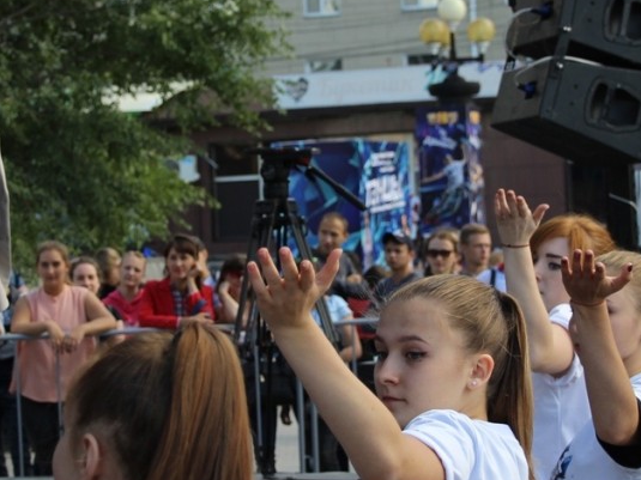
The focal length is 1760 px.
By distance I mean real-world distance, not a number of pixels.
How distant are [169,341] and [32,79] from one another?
20012 millimetres

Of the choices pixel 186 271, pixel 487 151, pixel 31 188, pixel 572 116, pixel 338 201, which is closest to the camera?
pixel 572 116

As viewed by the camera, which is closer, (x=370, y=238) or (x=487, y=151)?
(x=370, y=238)

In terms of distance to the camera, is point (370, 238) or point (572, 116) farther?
point (370, 238)

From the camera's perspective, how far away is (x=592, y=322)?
3497 millimetres

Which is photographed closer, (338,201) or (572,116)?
(572,116)

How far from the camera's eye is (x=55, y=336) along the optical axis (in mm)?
9899

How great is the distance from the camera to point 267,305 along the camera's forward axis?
272cm

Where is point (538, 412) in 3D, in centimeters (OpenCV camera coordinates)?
(58, 46, 474)

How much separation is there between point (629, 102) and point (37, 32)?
596 inches

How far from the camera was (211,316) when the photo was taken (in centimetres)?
1105

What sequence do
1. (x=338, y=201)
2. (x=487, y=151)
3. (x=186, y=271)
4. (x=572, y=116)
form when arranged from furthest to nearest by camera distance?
(x=487, y=151) → (x=338, y=201) → (x=186, y=271) → (x=572, y=116)

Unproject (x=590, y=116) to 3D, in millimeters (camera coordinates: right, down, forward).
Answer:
(1250, -574, 8197)

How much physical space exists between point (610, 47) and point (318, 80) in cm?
3104

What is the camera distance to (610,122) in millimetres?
8327

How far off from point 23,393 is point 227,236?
31.8m

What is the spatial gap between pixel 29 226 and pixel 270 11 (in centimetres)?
518

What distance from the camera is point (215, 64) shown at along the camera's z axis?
2276 cm

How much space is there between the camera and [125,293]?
1193 cm

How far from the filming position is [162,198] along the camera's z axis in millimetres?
22833

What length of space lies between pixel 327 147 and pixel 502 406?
2627 cm

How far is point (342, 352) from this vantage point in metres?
9.31

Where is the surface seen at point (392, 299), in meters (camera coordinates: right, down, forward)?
(0.14, 0.11, 3.37)
